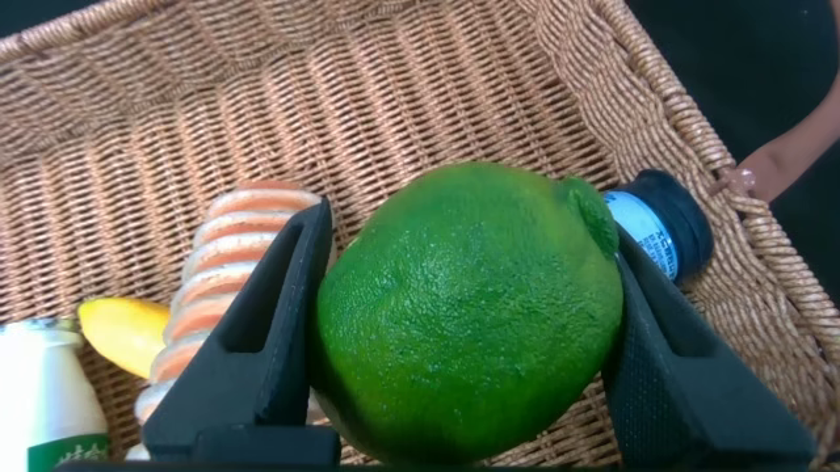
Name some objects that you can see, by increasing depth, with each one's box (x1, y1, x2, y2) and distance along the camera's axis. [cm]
- blue bottle with black cap: [604, 169, 714, 283]; 17.4 cm
- white bottle: [0, 319, 109, 472]; 18.4 cm
- yellow banana: [77, 298, 169, 379]; 19.6 cm
- woven wicker basket: [0, 0, 840, 465]; 26.7 cm

